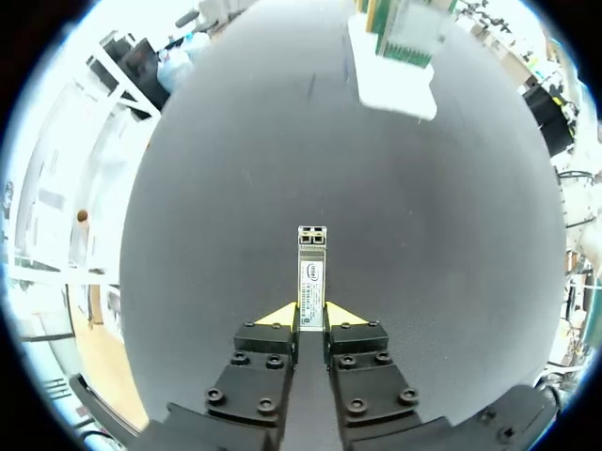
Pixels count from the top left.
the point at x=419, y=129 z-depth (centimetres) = 14
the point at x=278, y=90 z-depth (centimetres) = 15
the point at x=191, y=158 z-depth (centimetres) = 15
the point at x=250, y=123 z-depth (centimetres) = 15
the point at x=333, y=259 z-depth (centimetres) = 13
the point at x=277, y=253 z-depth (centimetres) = 13
